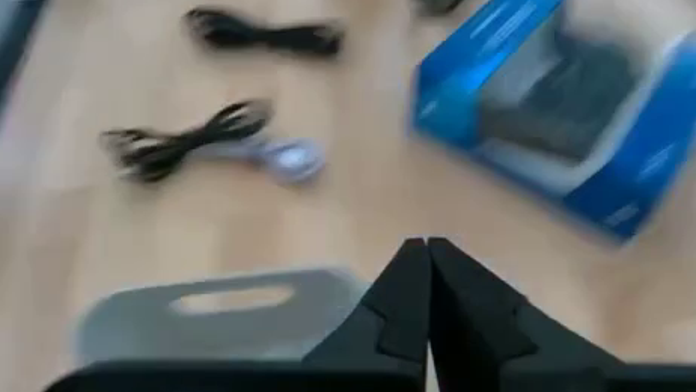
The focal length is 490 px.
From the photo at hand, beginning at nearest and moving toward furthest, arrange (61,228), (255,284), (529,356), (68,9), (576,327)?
1. (529,356)
2. (255,284)
3. (576,327)
4. (61,228)
5. (68,9)

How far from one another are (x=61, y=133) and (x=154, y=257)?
0.158 m

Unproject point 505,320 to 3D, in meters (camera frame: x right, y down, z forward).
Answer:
(0.023, 0.018, 0.070)

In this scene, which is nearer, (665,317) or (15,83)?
(665,317)

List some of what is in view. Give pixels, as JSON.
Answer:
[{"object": "cables", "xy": [186, 140]}, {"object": "tray", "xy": [210, 311]}]

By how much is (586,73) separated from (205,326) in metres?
0.325

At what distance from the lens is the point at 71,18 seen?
51.1cm

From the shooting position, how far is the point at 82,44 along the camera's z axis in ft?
1.588

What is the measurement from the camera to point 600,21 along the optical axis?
486 millimetres

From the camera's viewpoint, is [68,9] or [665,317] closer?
[665,317]

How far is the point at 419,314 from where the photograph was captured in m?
0.073

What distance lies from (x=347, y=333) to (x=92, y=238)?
330 millimetres

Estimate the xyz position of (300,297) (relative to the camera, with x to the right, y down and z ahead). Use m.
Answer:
(-0.024, 0.052, 0.256)

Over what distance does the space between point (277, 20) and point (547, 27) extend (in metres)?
0.262

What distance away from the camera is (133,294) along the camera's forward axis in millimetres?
235

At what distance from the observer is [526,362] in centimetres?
5.9

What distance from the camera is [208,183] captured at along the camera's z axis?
374mm

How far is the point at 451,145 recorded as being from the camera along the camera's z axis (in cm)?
38.2
